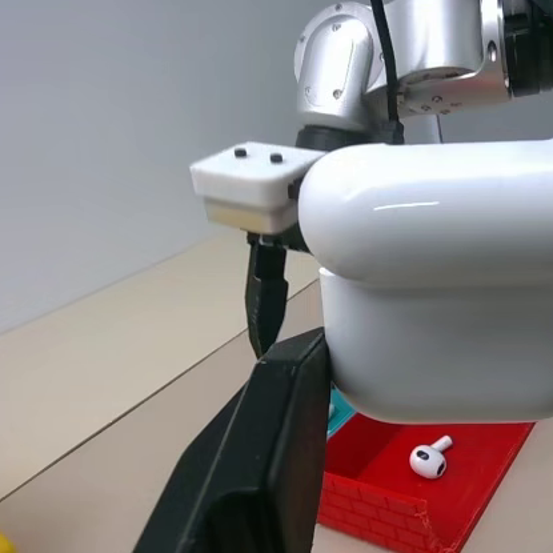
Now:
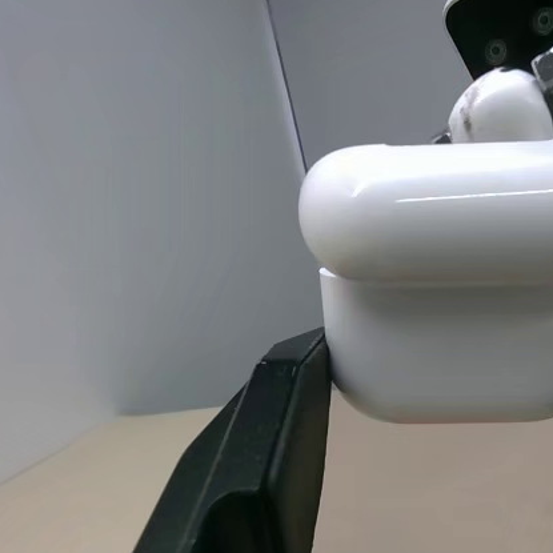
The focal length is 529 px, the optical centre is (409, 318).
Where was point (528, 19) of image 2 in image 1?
out of view
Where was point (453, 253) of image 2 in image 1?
moved
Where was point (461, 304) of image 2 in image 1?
moved
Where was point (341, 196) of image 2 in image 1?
moved
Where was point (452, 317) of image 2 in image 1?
moved
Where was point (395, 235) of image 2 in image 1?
moved
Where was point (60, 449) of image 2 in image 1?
[190, 248]
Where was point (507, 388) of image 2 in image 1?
moved
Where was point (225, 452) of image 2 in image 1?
on the gripper
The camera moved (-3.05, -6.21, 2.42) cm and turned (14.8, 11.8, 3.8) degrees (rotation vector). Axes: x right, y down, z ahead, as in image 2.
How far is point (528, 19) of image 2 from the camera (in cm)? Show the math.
Match in image 1: out of view, so can't triangulate
Estimated depth ~ 16.7 cm
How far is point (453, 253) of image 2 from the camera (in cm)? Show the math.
Match in image 1: it moved, so can't triangulate
Estimated depth ~ 7.3 cm
